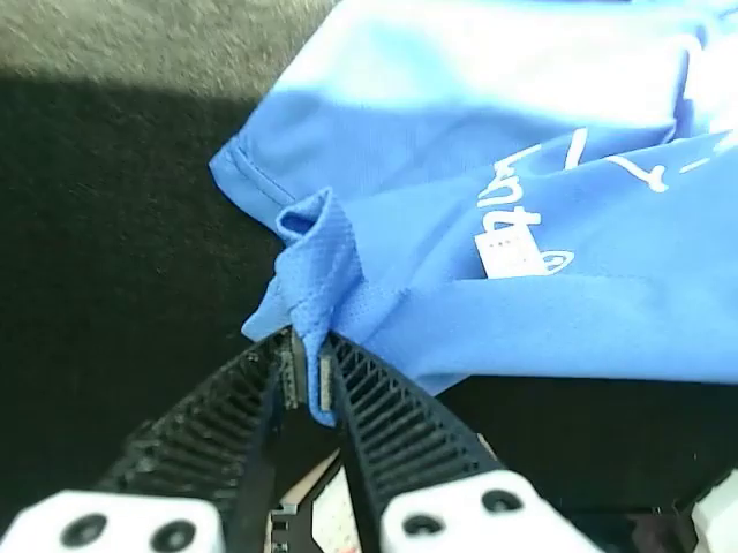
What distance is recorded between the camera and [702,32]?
208 mm

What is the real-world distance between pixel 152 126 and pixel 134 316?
8.9cm

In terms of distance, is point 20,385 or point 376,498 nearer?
point 376,498

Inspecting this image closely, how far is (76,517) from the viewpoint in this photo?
0.071 metres

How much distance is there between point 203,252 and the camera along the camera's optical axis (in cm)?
23.4

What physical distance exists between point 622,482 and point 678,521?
0.134 ft

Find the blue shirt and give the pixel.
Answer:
(484, 172)

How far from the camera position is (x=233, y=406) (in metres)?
0.102

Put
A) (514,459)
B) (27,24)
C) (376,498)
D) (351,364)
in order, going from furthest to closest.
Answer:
(514,459)
(27,24)
(351,364)
(376,498)

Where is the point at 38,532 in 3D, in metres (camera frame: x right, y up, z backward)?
(-0.042, -0.035, -0.069)

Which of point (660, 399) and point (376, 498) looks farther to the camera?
point (660, 399)

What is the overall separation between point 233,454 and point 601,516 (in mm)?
275

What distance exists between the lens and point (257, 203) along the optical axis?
0.732 feet

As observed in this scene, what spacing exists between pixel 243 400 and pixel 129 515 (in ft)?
0.113

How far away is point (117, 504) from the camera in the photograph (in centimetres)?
7.4

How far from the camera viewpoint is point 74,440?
27.5 cm

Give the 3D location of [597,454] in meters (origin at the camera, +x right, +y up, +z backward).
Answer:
(0.127, -0.098, -0.278)

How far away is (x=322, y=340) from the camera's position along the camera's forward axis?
0.427 ft
